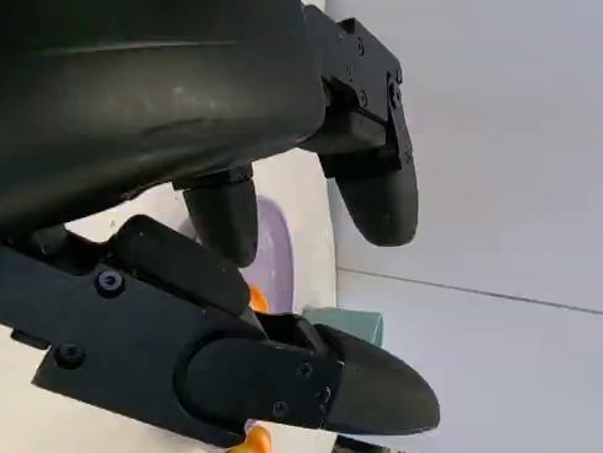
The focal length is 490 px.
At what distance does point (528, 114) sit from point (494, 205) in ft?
0.402

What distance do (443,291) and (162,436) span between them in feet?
1.582

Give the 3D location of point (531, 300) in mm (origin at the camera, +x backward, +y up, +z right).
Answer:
(-657, -104, 323)

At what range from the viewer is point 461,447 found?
0.830m

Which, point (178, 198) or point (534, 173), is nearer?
point (178, 198)

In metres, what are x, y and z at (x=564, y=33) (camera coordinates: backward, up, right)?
(-0.516, 0.211, 0.285)

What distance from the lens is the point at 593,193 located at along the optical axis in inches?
22.24

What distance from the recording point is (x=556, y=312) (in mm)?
647

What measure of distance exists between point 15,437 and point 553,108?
0.583 metres

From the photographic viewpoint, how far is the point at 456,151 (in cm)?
61.4

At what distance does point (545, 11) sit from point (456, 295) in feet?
1.266

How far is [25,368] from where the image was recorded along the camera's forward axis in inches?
9.05

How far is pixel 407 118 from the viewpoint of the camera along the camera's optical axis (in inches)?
24.52

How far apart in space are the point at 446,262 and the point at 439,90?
24.1 centimetres

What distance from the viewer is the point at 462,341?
733 millimetres

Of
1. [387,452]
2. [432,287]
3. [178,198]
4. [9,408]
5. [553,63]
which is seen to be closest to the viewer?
[9,408]

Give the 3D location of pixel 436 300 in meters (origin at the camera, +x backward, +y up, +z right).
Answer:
(-0.721, -0.112, 0.205)

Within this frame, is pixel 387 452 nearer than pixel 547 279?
No

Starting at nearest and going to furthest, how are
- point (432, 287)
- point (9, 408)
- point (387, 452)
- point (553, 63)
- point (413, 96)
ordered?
point (9, 408)
point (553, 63)
point (413, 96)
point (432, 287)
point (387, 452)

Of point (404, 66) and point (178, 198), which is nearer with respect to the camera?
point (178, 198)

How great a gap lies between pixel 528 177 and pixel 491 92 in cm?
11.5

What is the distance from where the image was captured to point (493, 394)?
0.752m

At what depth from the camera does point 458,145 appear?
2.003 feet
